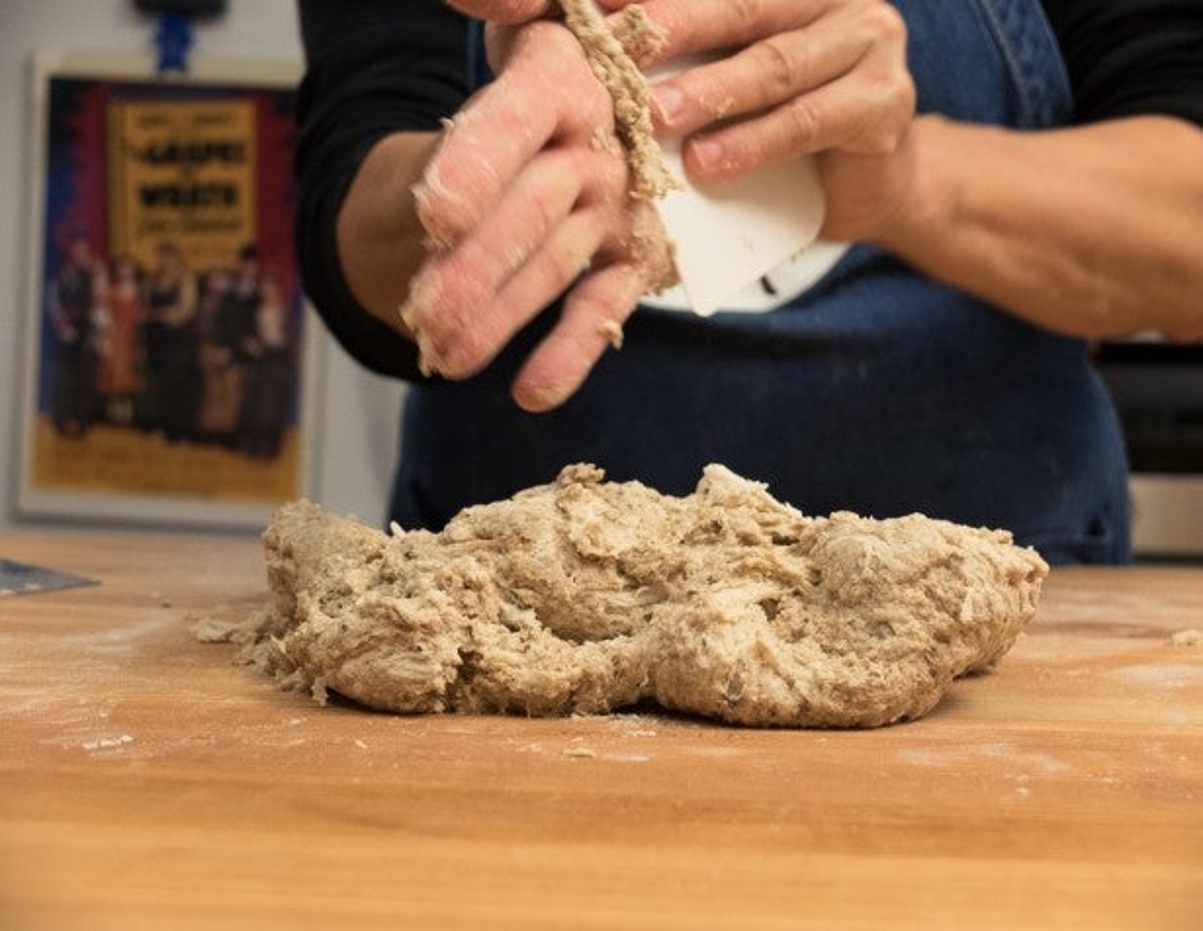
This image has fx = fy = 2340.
| the poster on wall seen at (x=163, y=302) z distance from camera | 338 cm |
| the poster on wall seen at (x=163, y=302) width | 39 cm |
| the poster on wall seen at (x=163, y=302) length estimate | 64 cm |
